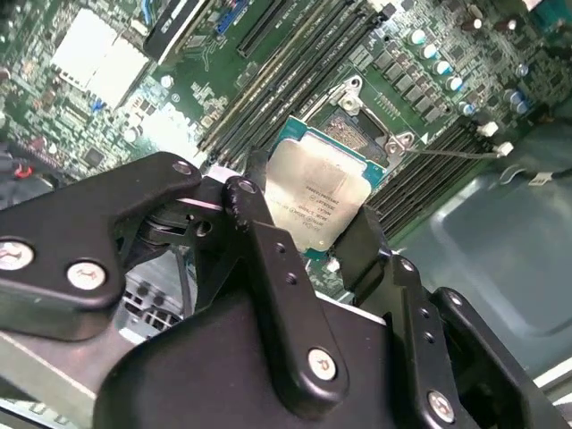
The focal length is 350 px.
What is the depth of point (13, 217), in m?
0.063
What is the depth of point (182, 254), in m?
0.287
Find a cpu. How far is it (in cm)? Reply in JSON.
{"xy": [321, 190], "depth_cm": 14.1}
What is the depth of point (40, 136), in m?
0.246
